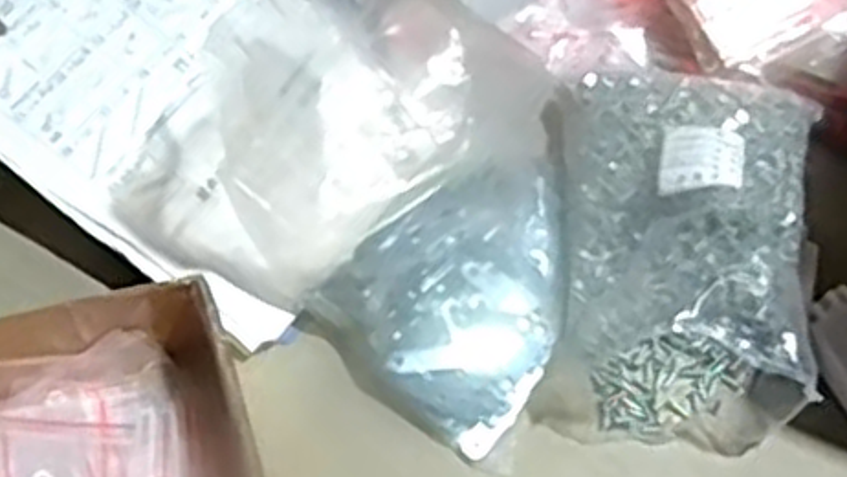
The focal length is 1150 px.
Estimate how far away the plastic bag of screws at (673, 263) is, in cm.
64.5
